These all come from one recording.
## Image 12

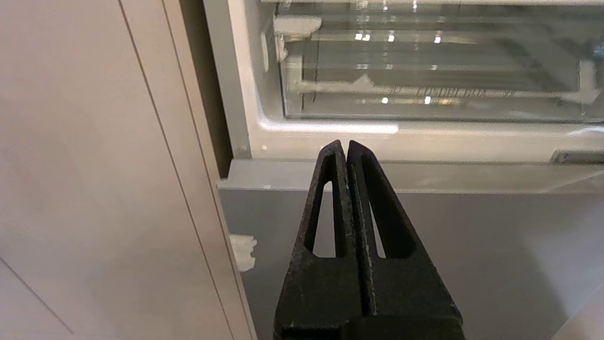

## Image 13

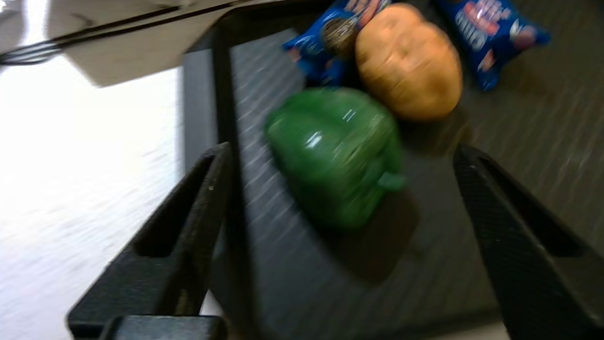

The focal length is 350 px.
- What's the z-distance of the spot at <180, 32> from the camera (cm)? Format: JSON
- {"answer_cm": 37.4}
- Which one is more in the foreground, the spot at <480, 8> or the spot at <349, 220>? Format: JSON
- {"answer": "spot at <349, 220>"}
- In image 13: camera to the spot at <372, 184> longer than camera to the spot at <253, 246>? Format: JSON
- {"answer": false}
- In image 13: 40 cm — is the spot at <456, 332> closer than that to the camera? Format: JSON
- {"answer": true}
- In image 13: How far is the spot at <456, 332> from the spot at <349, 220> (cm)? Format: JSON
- {"answer_cm": 9.4}
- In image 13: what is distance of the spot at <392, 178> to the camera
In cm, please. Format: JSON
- {"answer_cm": 22.0}
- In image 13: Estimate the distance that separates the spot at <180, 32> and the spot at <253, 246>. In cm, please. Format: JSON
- {"answer_cm": 25.4}
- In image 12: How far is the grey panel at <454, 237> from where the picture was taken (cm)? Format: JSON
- {"answer_cm": 48.6}
